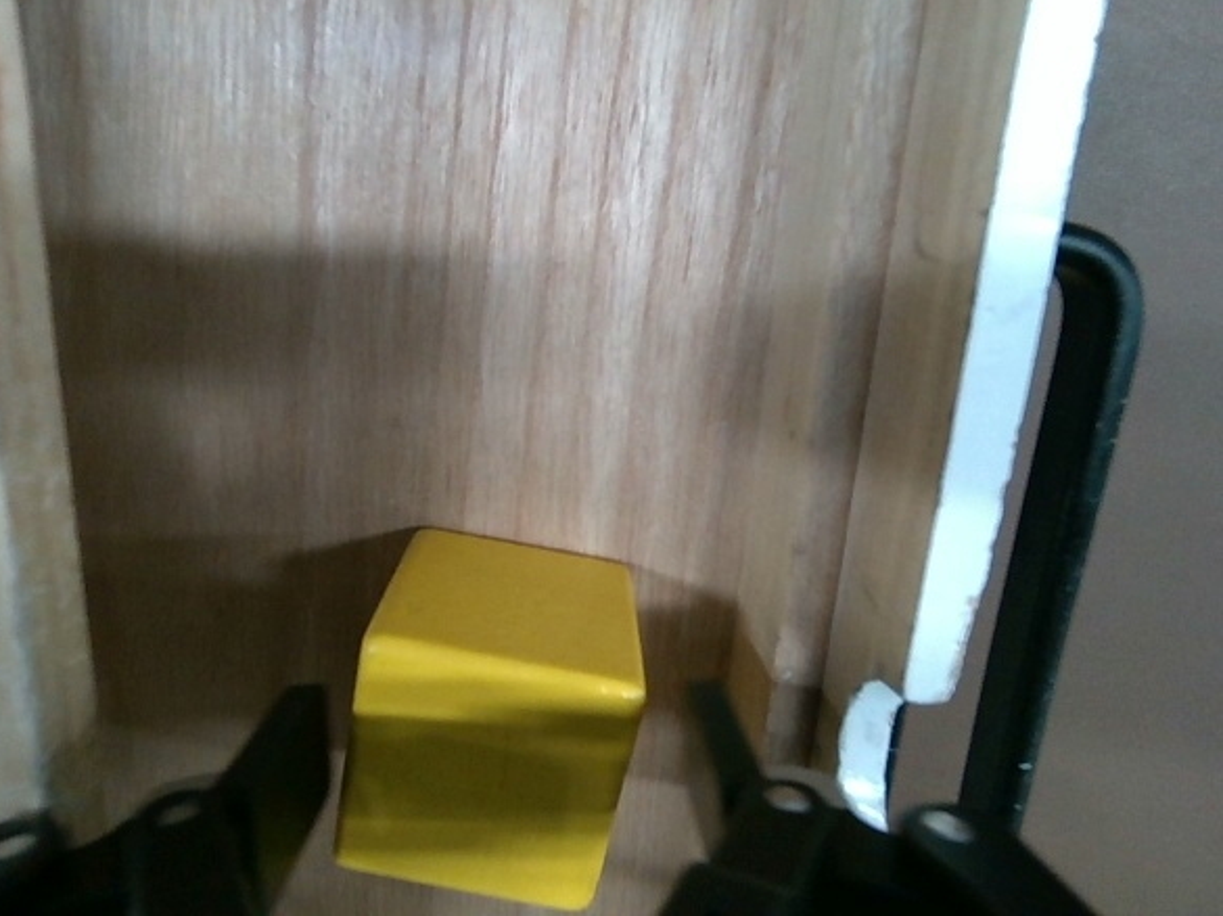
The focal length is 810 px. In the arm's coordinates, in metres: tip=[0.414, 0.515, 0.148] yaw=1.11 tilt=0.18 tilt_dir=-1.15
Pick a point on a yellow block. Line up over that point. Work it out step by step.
Yellow block: pixel (500, 691)
Where the gripper would land: (505, 711)
Error right in the picture ≈ 0.004 m
Error up in the picture ≈ 0.021 m
Picture right, in the arm's axes = (cos(yaw), sin(yaw)) = (cos(1.11), sin(1.11)) = (0.445, 0.896)
Picture up, in the arm's axes = (-sin(yaw), cos(yaw)) = (-0.896, 0.445)
Move = error right × picture right + error up × picture up = 0.004 × (0.445, 0.896) + 0.021 × (-0.896, 0.445) = (-0.017, 0.013) m
Target = tip + move = (0.414, 0.515) + (-0.017, 0.013) = (0.397, 0.528) m
Distance to move = √((-0.017)² + 0.013²) = 0.021 m
Lined up before the move (within 0.02 m)? 0.021 ≥ 0.02, so no
